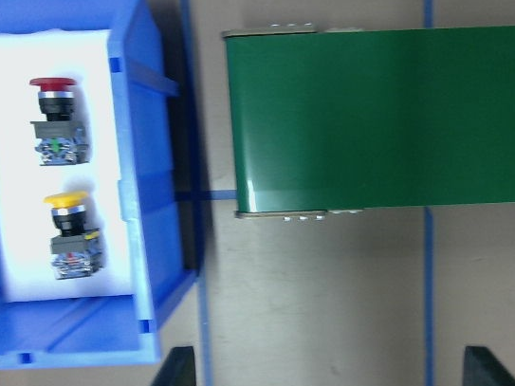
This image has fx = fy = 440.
What's the approach-axis offset to the yellow-capped button located at 65,199 from the fingertips?
A: 244 mm B: 140 mm
A
State the up/down offset of the yellow-capped button located at 65,199 from the gripper's pointing line in the gripper frame.
A: up by 28 mm B: down by 28 mm
A
The yellow-capped button located at 65,199, left of the hand or right of it?
A: left B: right
A
